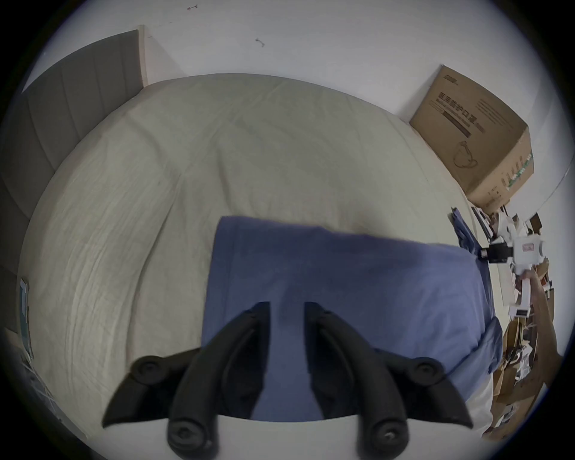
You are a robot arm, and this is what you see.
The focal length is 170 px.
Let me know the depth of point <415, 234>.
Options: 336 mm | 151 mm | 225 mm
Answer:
225 mm
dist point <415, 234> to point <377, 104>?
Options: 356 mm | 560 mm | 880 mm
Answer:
880 mm
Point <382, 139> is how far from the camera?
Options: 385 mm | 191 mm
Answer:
385 mm
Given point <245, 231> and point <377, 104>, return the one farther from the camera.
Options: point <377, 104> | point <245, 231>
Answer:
point <377, 104>
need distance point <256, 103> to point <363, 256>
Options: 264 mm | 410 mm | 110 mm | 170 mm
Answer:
410 mm
